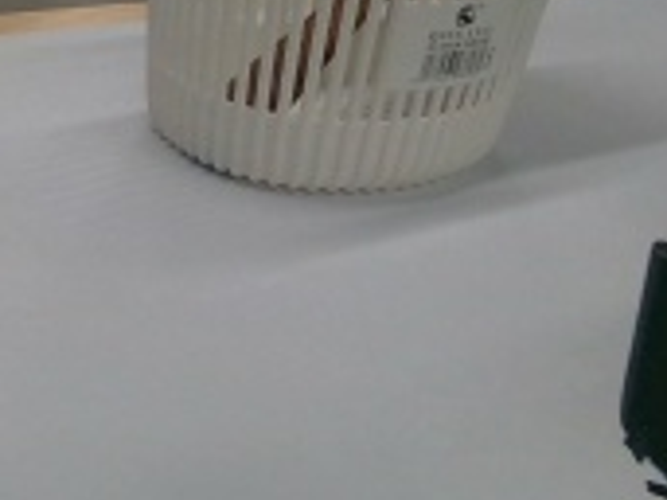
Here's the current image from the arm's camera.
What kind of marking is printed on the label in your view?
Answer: The label has a black barcode with a small dark logo and some blurry text above it.
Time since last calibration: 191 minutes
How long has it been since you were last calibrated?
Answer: It has been 191 minutes since my last calibration.
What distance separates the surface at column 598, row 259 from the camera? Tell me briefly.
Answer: The distance from the camera to the surface at column 598, row 259 is 31.1 cm.
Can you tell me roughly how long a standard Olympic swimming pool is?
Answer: An Olympic swimming pool is 50 metres long.
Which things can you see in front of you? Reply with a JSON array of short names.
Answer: ["white slotted basket", "barcode label", "pale tabletop", "dark gripper part"]
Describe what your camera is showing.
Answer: A white plastic basket with slotted sides stands on a pale grey surface, with a dark piece that is probably part of my gripper at the right edge.
